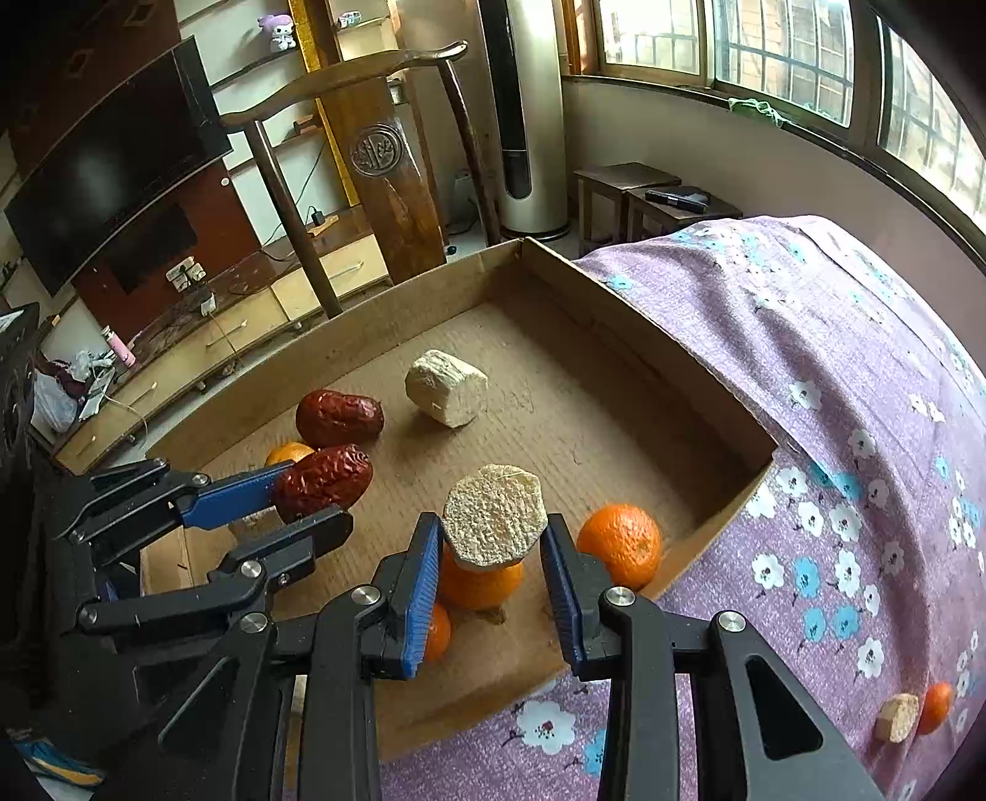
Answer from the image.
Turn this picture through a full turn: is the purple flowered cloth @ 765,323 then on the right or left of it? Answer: Right.
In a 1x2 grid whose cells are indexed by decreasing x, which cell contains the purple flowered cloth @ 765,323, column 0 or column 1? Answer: Column 0.
